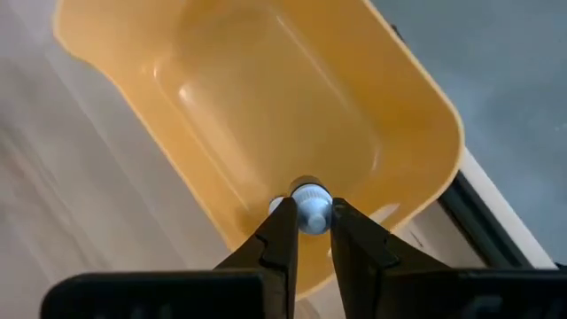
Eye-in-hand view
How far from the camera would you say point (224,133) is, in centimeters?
22.0
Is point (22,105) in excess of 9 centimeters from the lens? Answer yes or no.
yes
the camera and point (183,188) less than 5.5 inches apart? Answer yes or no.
no
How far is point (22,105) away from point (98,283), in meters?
0.270
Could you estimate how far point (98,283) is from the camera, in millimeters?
35
